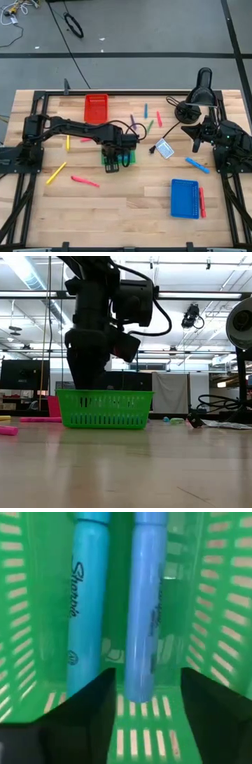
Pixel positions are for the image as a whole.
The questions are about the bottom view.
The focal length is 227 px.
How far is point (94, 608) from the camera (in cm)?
10.4
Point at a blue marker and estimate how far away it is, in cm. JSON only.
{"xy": [145, 603], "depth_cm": 10.4}
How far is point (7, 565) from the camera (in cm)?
9.8
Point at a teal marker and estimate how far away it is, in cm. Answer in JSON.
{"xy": [87, 603], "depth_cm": 10.2}
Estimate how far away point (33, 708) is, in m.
0.123
